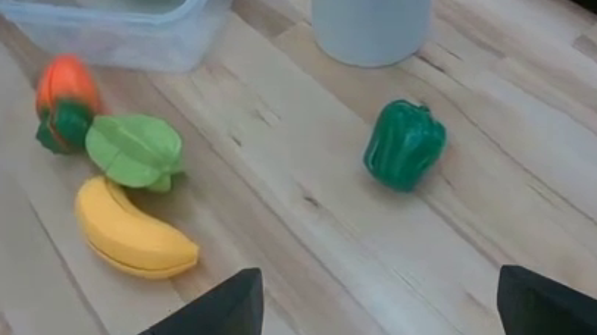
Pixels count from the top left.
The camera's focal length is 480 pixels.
Prompt: Assuming grippers parked at each side edge of the image and the closer one picks things up, will the left gripper pick up the banana?
Response: Yes.

Prompt: To reach the banana from the image centre, should the gripper move towards or away from the image's right edge?
Response: Away from.

